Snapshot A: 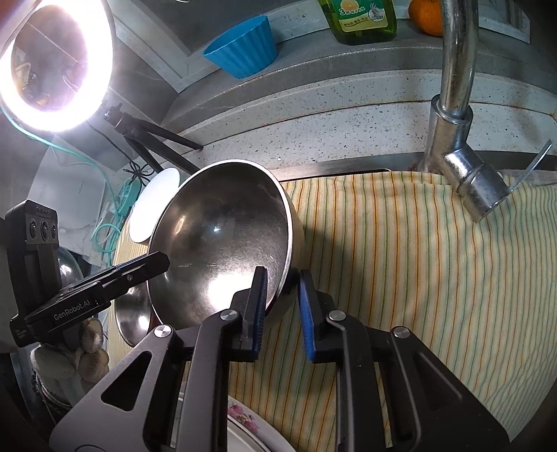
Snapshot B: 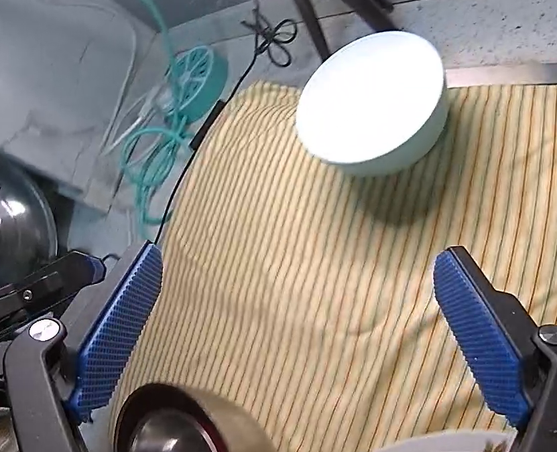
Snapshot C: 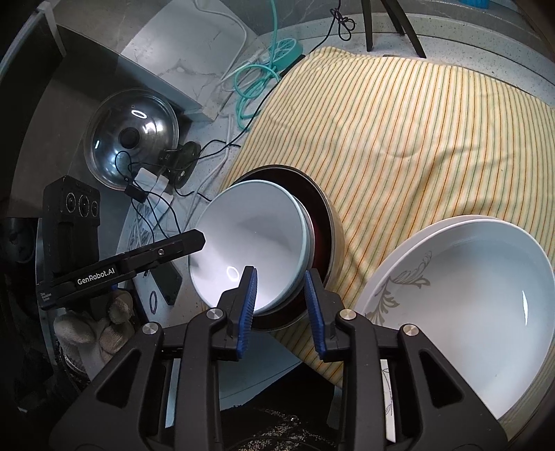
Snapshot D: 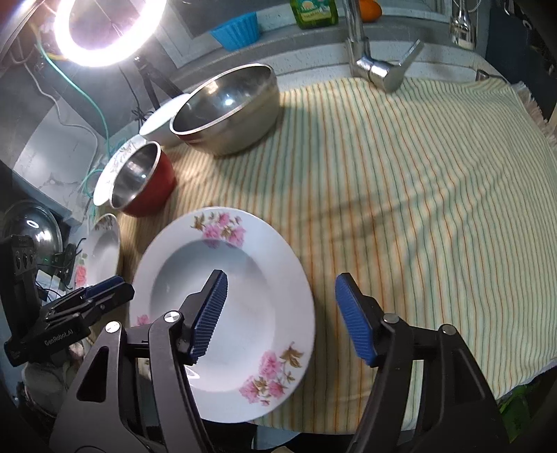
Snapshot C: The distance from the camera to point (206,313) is 8 centimetres.
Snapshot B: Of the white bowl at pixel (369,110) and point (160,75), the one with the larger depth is point (160,75).
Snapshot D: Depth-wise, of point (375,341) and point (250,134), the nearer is point (375,341).
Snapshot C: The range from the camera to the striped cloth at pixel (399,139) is 19 centimetres.
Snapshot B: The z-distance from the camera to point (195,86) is 52 centimetres.
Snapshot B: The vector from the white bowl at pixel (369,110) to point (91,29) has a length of 51 centimetres.
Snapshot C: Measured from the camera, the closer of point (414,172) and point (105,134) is point (414,172).
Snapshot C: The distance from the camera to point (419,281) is 13 centimetres.
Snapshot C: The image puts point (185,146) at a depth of 52 centimetres.
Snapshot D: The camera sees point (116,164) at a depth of 39 centimetres.
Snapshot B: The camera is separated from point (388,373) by 25 centimetres.
